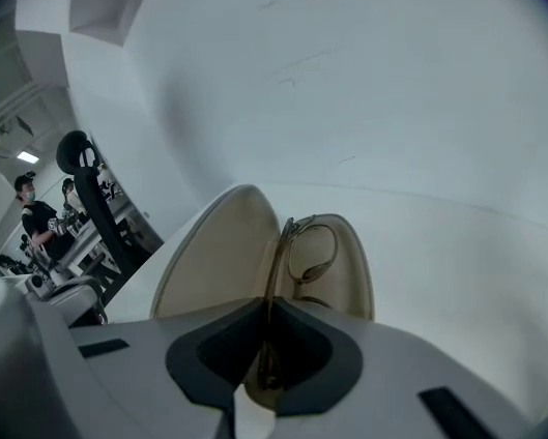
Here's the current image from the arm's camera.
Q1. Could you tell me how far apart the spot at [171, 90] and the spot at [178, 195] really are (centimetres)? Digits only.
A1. 37.2

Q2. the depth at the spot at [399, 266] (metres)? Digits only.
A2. 0.132

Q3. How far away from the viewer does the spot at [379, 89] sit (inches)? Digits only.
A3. 5.3

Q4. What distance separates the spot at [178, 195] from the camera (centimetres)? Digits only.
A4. 55.1

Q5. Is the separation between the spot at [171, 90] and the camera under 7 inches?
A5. No

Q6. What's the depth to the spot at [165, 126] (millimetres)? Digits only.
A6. 390

